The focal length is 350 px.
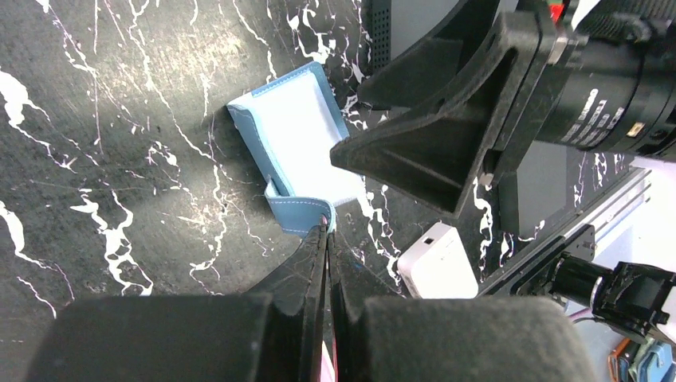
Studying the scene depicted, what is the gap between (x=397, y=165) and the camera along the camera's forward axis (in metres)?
0.194

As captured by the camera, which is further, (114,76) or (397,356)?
(114,76)

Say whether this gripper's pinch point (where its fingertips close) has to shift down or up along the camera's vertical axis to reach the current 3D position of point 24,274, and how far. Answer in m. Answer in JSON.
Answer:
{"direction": "down", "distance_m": 0.030}

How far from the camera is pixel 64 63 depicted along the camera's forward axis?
19.1cm

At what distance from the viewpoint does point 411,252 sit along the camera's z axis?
350 millimetres

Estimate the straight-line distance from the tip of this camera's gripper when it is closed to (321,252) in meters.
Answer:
0.037

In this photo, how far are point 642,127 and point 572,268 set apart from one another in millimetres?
410

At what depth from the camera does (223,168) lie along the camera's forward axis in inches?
9.74

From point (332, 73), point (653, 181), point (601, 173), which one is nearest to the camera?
point (332, 73)

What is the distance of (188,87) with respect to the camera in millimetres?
225

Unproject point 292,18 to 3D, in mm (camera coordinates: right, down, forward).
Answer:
(-29, -128, 249)

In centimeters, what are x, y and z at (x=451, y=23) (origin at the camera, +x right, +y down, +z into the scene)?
(7.0, -10.0, 20.0)

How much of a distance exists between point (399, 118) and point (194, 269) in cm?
18.2

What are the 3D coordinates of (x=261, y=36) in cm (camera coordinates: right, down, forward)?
(-4.9, -11.1, 24.1)

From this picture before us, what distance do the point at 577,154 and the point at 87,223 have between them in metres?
0.576

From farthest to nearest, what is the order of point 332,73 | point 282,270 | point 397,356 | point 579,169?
point 579,169 → point 332,73 → point 282,270 → point 397,356

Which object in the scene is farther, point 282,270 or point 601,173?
point 601,173

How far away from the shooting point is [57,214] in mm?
204

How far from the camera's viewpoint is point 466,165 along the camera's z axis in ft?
0.566

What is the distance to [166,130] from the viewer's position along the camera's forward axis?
8.81 inches

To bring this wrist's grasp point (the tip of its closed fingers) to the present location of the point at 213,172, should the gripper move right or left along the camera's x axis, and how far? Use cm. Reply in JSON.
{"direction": "left", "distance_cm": 8.2}

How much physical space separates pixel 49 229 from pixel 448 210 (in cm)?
23.3

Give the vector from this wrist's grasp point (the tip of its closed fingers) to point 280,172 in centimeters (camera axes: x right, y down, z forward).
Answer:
(-3.1, -3.2, 7.4)

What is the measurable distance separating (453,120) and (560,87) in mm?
43

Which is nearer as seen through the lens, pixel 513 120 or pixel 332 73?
pixel 513 120

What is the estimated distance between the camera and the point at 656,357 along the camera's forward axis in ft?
2.249

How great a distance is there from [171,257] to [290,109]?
13.4 cm
